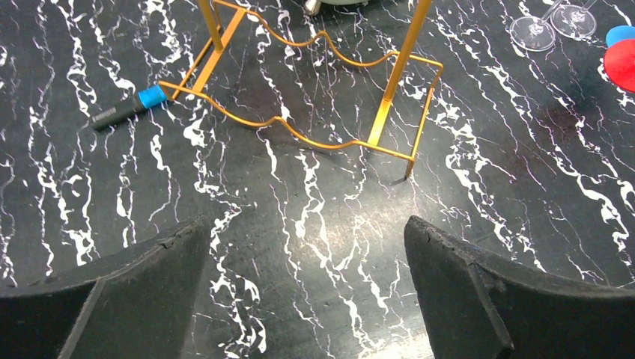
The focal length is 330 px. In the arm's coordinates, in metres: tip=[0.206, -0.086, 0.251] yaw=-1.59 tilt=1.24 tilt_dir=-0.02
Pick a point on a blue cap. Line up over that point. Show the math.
Blue cap: pixel (153, 96)
Spot straight below the gripper: (305, 272)
Gap right in the image ~ -0.211 m
Gap up in the image ~ 0.230 m
Image right, in the arm's axes = (cos(yaw), sin(yaw)) = (cos(-1.59), sin(-1.59)) = (-0.019, -1.000)
Image up, in the arm's axes = (-sin(yaw), cos(yaw)) = (1.000, -0.019)
Move = gap right * image right + gap up * image up = -0.211 * (-0.019, -1.000) + 0.230 * (1.000, -0.019) = (0.234, 0.207) m
Target = tip + move = (0.206, -0.086) + (0.234, 0.207) = (0.440, 0.121) m
Length of the move = sqrt(0.234**2 + 0.207**2) = 0.312 m
Lined up before moving (within 0.02 m)? 0.312 >= 0.02, so no
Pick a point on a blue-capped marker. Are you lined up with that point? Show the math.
Blue-capped marker: pixel (135, 105)
Spot straight below the gripper: (305, 272)
Gap right in the image ~ -0.233 m
Gap up in the image ~ 0.217 m
Image right, in the arm's axes = (cos(yaw), sin(yaw)) = (cos(-1.59), sin(-1.59)) = (-0.019, -1.000)
Image up, in the arm's axes = (-sin(yaw), cos(yaw)) = (1.000, -0.019)
Move = gap right * image right + gap up * image up = -0.233 * (-0.019, -1.000) + 0.217 * (1.000, -0.019) = (0.221, 0.229) m
Target = tip + move = (0.206, -0.086) + (0.221, 0.229) = (0.427, 0.143) m
Length of the move = sqrt(0.221**2 + 0.229**2) = 0.318 m
Lined up (within 0.02 m)? 0.318 >= 0.02, so no
